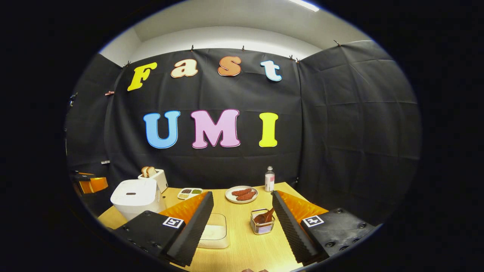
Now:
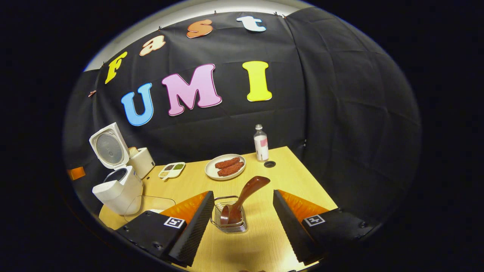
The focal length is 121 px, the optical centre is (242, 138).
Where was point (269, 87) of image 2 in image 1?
[276, 136]
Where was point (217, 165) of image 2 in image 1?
[233, 193]
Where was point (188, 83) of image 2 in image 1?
[215, 123]
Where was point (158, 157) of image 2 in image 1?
[172, 180]
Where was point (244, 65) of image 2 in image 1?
[261, 115]
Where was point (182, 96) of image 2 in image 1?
[207, 133]
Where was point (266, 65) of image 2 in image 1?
[276, 116]
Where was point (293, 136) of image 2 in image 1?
[289, 175]
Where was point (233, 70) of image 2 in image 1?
[251, 118]
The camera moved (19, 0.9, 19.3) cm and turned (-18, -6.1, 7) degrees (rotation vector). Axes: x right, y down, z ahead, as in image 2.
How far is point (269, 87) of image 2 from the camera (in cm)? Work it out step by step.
In image 1: (276, 136)
Lens distortion: too large to triangulate
Depth ≈ 71.4 cm
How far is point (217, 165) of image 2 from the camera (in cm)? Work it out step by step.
In image 1: (233, 193)
Lens distortion: too large to triangulate
Depth ≈ 59.5 cm
